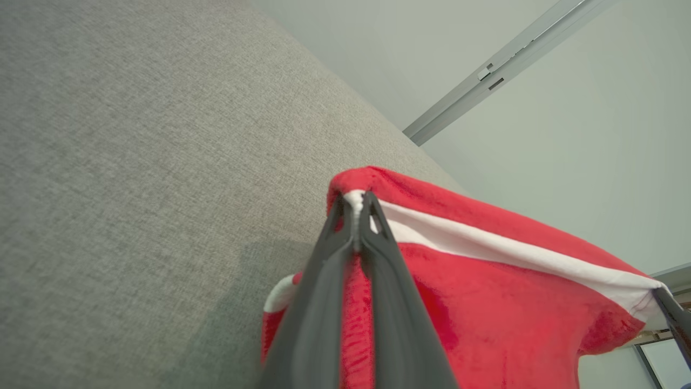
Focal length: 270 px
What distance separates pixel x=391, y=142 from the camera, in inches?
12.6 inches from the camera.
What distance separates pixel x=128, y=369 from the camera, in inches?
3.4 inches from the camera.
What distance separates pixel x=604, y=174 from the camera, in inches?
27.7 inches from the camera.
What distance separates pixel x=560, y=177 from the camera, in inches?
28.7 inches from the camera.
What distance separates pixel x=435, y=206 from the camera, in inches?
4.9 inches from the camera.
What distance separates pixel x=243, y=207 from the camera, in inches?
5.7 inches from the camera.
